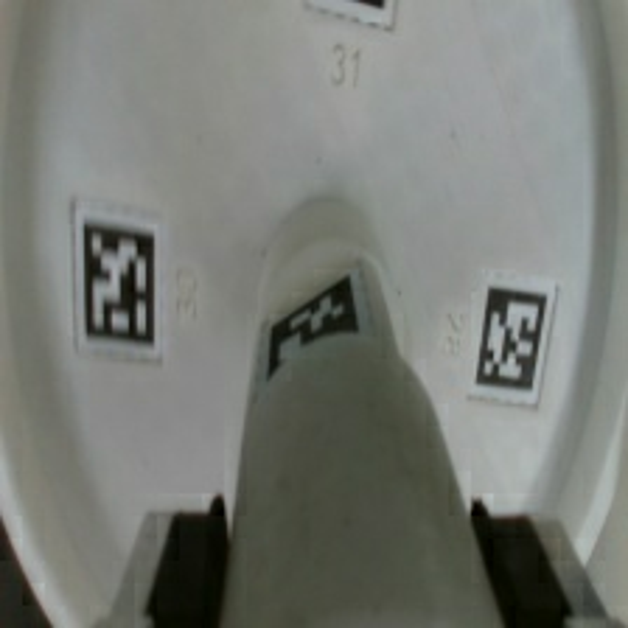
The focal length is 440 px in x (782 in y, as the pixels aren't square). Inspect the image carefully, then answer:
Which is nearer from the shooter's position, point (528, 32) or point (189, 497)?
point (528, 32)

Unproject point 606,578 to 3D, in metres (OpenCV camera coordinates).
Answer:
(0.103, 0.054, 0.158)

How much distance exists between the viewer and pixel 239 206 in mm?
133

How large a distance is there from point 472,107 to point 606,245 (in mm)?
52

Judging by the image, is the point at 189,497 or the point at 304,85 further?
the point at 189,497

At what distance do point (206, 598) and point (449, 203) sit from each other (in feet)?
0.326

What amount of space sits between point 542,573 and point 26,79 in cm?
13.8

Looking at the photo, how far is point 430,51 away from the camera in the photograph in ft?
0.419

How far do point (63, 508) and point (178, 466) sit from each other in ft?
0.122

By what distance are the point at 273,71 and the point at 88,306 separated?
6.9cm

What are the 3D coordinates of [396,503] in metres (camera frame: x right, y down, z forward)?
(0.011, 0.015, 0.062)

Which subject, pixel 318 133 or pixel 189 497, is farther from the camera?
pixel 189 497

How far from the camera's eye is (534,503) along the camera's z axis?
161mm

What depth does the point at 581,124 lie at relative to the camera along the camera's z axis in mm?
134

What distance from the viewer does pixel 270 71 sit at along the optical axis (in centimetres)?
12.6

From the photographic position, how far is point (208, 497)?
0.496ft

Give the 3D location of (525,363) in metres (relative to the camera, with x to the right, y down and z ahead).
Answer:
(0.070, 0.010, 0.150)

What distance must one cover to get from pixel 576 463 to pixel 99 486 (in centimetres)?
16.2

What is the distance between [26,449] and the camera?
0.138 metres

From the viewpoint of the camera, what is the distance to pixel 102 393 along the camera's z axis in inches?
5.56

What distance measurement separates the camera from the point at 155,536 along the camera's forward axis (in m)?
0.077
